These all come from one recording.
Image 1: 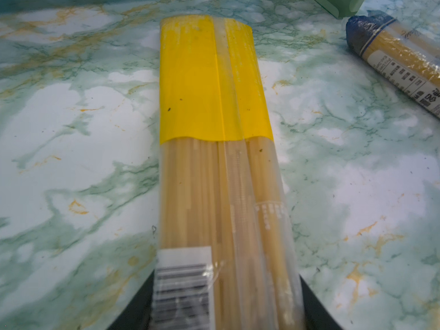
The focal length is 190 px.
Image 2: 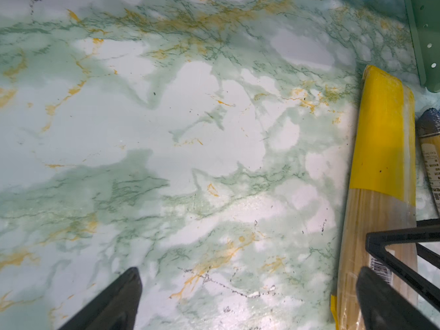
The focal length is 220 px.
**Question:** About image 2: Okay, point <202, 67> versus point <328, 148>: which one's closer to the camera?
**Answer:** point <202, 67>

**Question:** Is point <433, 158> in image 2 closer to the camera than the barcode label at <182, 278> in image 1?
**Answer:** no

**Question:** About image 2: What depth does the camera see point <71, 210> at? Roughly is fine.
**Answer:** 0.16 m

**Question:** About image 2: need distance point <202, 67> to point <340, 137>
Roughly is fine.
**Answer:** 0.16 m

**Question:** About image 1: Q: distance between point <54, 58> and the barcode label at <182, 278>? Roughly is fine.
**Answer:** 0.21 m

